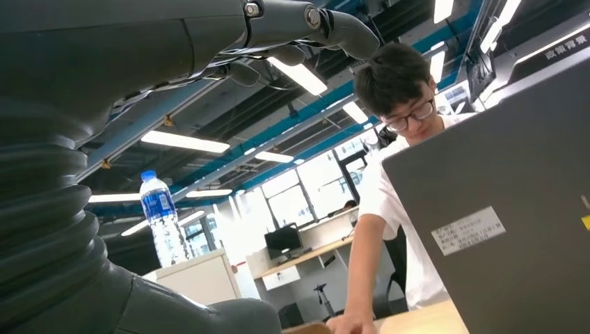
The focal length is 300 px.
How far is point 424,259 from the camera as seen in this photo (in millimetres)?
861
